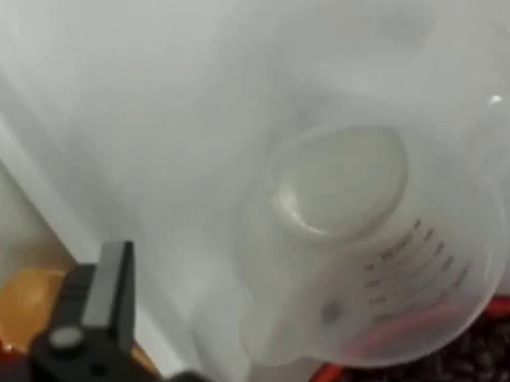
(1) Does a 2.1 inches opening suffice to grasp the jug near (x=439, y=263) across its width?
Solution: no
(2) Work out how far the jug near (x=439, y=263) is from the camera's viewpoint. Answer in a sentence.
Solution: The camera is 11.5 inches from the jug near (x=439, y=263).
